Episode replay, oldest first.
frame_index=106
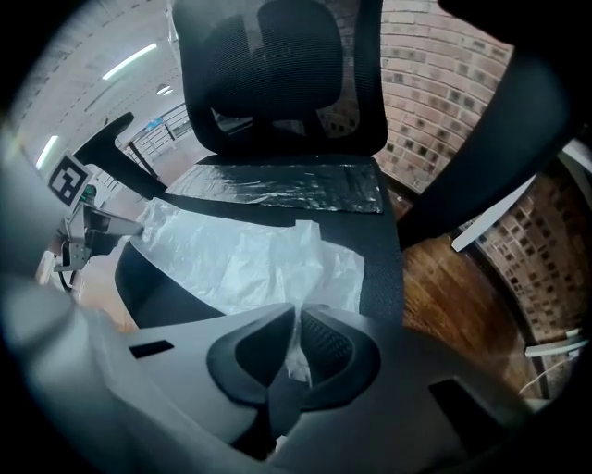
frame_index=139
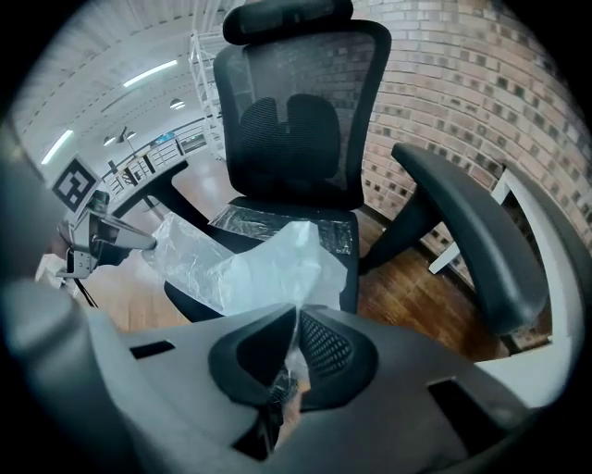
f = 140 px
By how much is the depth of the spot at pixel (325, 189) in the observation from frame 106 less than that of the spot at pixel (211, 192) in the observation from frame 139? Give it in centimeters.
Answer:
147.1 centimetres
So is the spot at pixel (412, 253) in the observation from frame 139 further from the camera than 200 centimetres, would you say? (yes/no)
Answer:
No
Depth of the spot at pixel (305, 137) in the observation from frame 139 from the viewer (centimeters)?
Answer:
32.7 centimetres
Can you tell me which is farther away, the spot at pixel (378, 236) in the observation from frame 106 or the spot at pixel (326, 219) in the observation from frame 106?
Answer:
The spot at pixel (326, 219) in the observation from frame 106
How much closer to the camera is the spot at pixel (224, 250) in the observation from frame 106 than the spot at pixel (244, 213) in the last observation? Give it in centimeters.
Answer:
30.4 centimetres
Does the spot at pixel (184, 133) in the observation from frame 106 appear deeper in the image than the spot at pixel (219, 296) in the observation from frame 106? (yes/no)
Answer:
Yes
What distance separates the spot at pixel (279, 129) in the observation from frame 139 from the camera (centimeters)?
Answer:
33.1 centimetres
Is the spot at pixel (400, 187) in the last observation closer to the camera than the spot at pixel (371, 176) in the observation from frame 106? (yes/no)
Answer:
No
